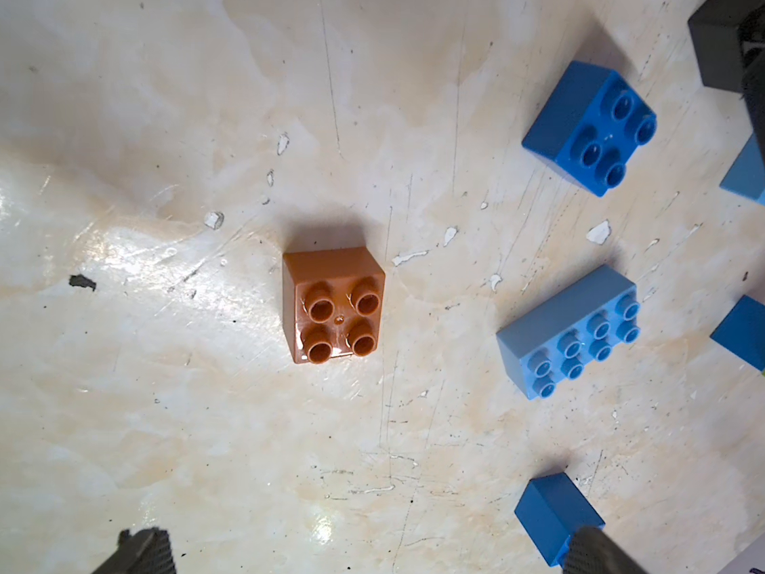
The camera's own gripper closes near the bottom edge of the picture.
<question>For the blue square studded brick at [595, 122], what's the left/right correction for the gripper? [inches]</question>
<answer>3.1 inches right</answer>
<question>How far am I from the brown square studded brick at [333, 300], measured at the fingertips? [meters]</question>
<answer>0.072 meters</answer>
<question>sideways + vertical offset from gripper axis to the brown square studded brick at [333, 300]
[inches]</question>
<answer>0.4 inches left; 0.9 inches up</answer>
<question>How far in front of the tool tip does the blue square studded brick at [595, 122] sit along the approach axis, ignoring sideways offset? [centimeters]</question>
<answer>9.8 centimeters</answer>
